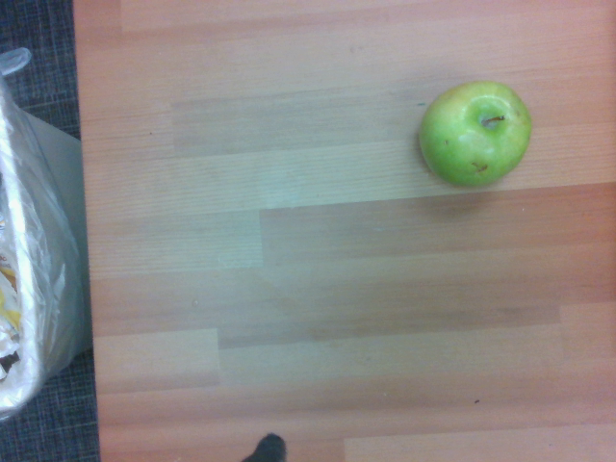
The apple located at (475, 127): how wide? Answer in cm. Roughly 7.2cm
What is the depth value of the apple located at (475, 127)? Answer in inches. Roughly 14.9in
